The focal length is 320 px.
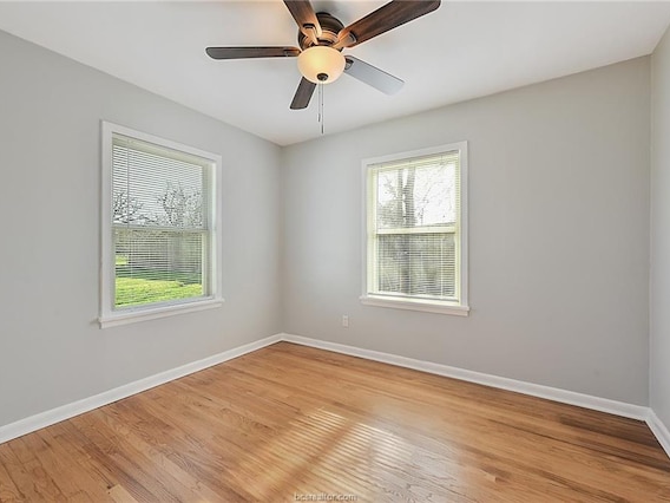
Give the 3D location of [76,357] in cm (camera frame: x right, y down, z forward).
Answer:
(-194, 79, 232)

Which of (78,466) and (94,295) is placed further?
(94,295)

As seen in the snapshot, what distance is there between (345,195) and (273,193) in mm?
1022

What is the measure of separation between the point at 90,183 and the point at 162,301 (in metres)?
1.17

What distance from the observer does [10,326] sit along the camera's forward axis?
79.4 inches

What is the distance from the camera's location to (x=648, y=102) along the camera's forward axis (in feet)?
7.69

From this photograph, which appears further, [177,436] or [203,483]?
[177,436]

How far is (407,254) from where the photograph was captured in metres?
3.41

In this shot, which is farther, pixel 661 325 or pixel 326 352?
pixel 326 352

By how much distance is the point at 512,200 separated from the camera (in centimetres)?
282

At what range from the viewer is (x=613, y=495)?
64.0 inches

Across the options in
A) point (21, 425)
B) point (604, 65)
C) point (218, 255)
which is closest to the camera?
point (21, 425)

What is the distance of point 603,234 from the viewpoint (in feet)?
8.10

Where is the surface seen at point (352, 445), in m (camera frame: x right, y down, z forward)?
(0.10, 1.21, 2.00)

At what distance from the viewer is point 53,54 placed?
2.21 meters

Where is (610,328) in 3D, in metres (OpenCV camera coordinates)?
(2.06, 0.58, 2.45)

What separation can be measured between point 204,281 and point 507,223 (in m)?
3.03

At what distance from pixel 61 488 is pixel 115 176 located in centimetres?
213

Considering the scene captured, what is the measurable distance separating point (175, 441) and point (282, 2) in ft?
8.97

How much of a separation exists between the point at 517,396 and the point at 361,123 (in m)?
3.02

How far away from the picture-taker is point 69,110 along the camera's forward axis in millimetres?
2289

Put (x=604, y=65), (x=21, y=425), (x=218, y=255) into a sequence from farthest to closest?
(x=218, y=255)
(x=604, y=65)
(x=21, y=425)

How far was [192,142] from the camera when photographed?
10.4ft
